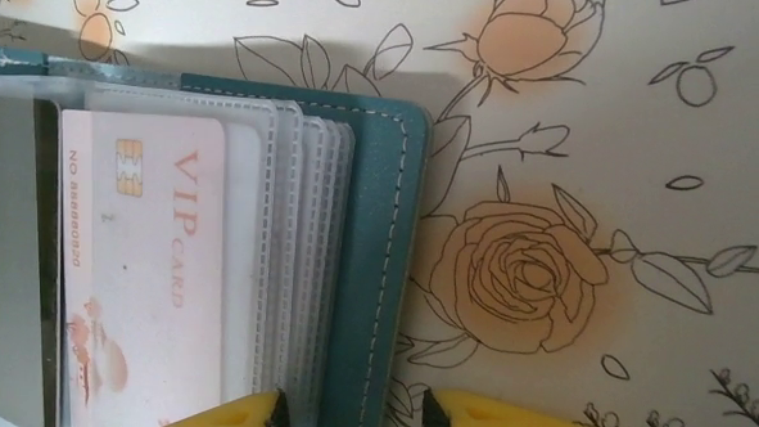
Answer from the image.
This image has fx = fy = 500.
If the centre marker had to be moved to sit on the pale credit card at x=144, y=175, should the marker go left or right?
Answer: left
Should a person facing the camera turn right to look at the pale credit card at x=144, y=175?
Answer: yes
